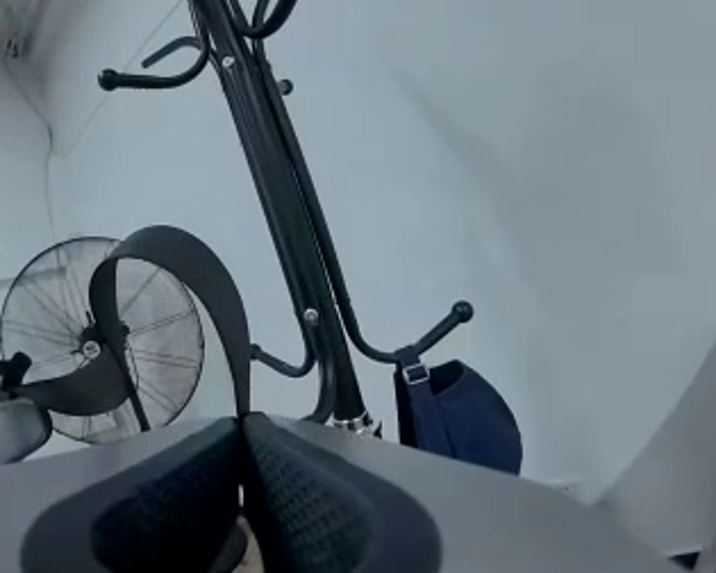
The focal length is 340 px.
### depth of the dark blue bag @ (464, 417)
Approx. 33.1 cm

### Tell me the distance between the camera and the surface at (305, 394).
Approx. 113.7 cm

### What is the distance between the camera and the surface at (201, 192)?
Approx. 112.2 cm

